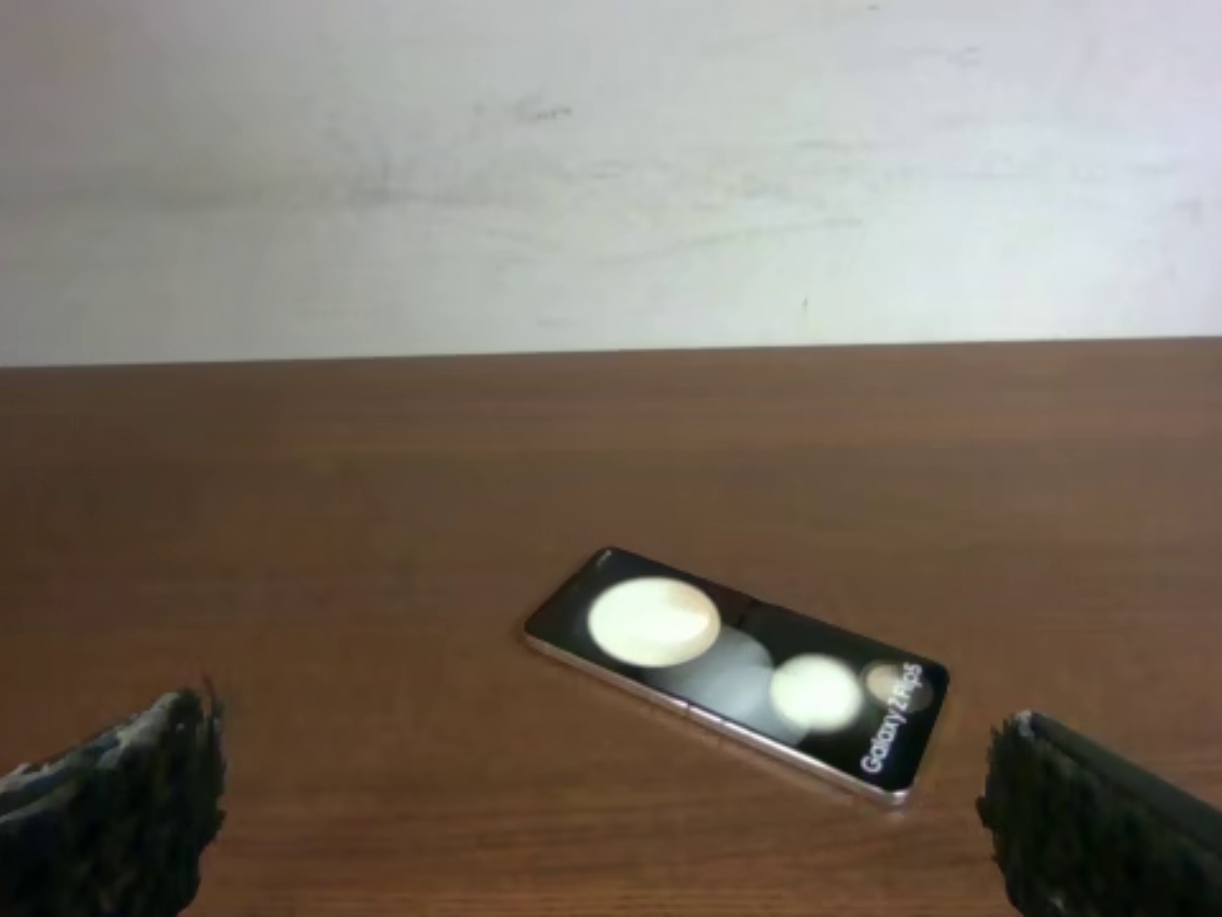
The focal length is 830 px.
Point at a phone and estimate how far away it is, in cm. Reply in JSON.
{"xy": [803, 689], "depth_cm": 32.2}
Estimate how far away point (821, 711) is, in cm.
31.2
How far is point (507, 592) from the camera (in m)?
0.387
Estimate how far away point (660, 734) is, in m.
0.312
